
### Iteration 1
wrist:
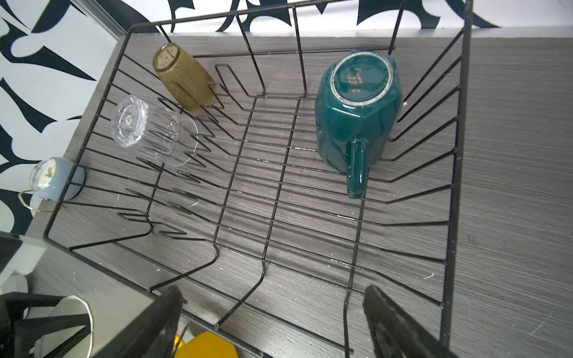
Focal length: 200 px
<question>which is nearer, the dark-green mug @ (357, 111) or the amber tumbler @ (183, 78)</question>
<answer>The dark-green mug</answer>
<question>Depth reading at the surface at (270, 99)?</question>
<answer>Approximately 0.350 meters</answer>
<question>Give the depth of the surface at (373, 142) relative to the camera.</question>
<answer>Approximately 0.183 meters</answer>

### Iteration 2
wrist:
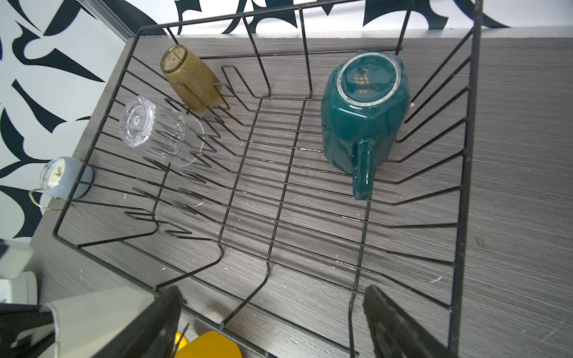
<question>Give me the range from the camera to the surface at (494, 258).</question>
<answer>Approximately 0.214 meters</answer>
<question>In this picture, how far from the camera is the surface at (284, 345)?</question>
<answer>Approximately 0.255 meters</answer>
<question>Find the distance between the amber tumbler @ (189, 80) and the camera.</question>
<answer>Approximately 0.315 meters</answer>

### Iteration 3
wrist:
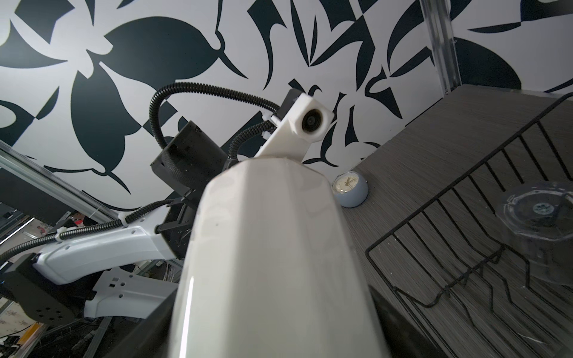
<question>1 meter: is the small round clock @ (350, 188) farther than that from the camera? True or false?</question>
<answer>False</answer>
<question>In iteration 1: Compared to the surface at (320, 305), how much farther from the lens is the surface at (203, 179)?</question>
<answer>Approximately 0.091 meters</answer>
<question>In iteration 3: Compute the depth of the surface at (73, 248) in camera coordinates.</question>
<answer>Approximately 0.274 meters</answer>

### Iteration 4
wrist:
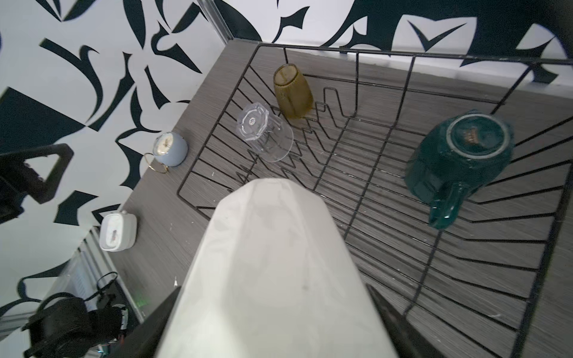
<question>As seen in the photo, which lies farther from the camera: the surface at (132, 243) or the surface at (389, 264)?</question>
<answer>The surface at (132, 243)</answer>
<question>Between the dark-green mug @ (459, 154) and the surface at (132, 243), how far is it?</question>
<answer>Approximately 0.681 meters</answer>
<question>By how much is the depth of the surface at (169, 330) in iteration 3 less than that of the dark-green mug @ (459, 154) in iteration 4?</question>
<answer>0.128 meters</answer>
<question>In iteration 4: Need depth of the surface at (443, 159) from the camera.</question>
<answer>Approximately 0.211 meters</answer>
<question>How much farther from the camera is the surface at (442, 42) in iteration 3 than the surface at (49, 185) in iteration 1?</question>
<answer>0.109 meters</answer>
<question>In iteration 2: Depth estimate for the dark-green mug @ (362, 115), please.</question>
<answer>Approximately 0.160 meters</answer>
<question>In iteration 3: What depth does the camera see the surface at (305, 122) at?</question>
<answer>Approximately 0.179 meters</answer>
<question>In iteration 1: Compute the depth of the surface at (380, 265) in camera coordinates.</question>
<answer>Approximately 0.243 meters</answer>
